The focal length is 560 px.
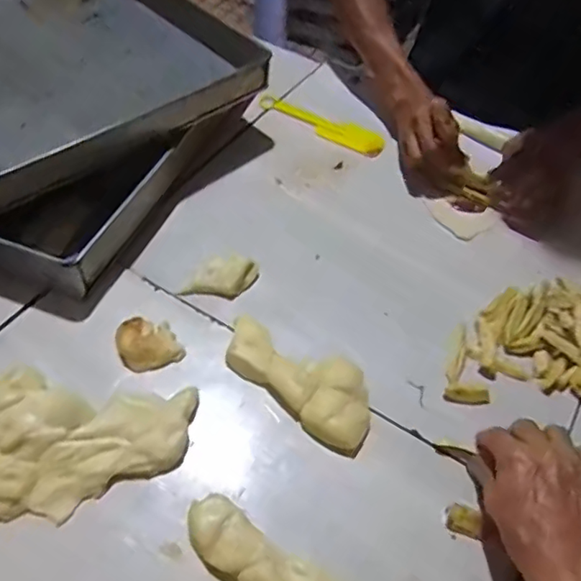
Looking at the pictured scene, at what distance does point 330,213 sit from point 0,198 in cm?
36.1

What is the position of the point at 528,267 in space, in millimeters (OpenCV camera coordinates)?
(265, -25, 626)

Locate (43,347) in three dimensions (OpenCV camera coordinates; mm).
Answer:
(-239, 55, 546)

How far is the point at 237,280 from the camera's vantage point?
59.3 centimetres

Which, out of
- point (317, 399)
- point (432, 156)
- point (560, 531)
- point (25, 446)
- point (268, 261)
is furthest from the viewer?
point (432, 156)

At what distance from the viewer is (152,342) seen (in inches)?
21.23

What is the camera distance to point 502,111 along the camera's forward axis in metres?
0.85

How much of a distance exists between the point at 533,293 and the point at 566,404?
12.3cm

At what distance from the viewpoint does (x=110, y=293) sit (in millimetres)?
588

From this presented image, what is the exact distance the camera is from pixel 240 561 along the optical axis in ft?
1.38

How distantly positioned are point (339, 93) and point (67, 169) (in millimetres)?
491

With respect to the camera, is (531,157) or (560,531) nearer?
(560,531)

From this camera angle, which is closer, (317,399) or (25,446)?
(25,446)

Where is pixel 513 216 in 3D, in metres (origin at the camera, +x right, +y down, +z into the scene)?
(0.280, -0.092, 0.706)

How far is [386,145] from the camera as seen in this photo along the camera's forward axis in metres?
0.78

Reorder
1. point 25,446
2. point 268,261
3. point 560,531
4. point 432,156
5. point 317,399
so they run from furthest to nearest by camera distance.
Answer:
point 432,156
point 268,261
point 317,399
point 25,446
point 560,531

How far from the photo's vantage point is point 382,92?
0.80 meters

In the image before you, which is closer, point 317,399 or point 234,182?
point 317,399

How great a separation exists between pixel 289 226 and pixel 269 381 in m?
0.21

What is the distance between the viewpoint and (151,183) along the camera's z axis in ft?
2.09

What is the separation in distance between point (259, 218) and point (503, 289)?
0.28 metres

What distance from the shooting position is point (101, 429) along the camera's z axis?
0.48m

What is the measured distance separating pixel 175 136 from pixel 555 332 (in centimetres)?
46.1
